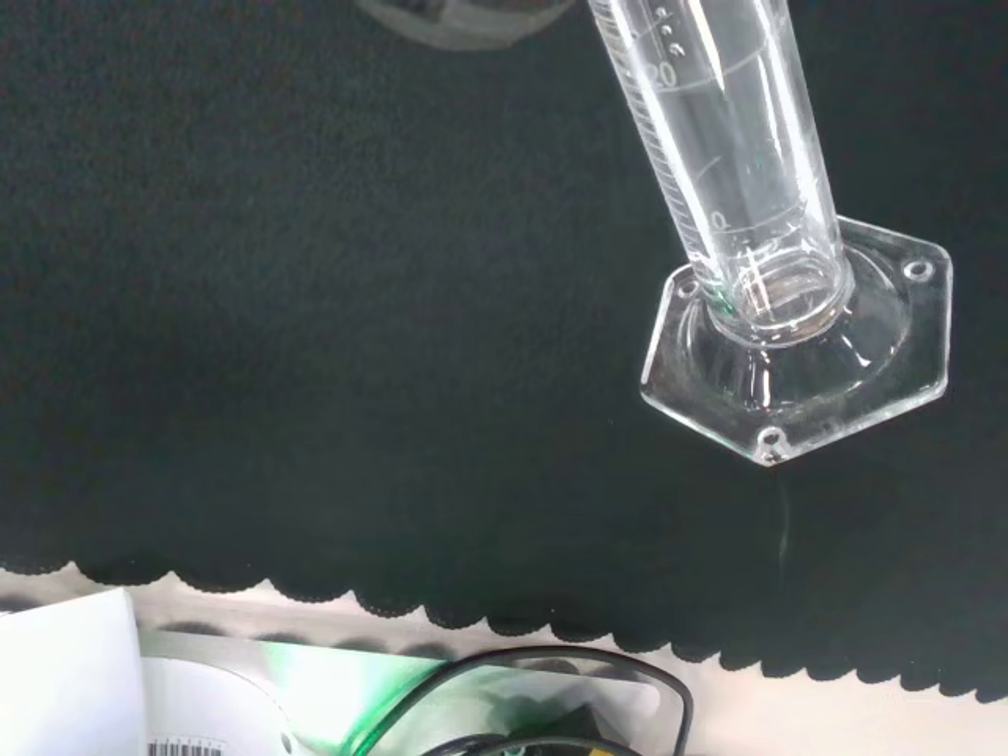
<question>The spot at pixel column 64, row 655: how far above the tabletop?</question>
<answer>Relative to the tabletop, the height of the spot at pixel column 64, row 655 is 3.5 cm.</answer>
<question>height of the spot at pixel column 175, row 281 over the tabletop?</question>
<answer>The spot at pixel column 175, row 281 is 0.0 cm above the tabletop.</answer>
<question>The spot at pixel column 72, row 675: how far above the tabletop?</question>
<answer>The spot at pixel column 72, row 675 is 4.2 cm above the tabletop.</answer>
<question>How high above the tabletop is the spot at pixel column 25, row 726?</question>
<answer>Relative to the tabletop, the height of the spot at pixel column 25, row 726 is 5.7 cm.</answer>
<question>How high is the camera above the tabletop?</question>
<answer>The camera is 29.0 cm above the tabletop.</answer>
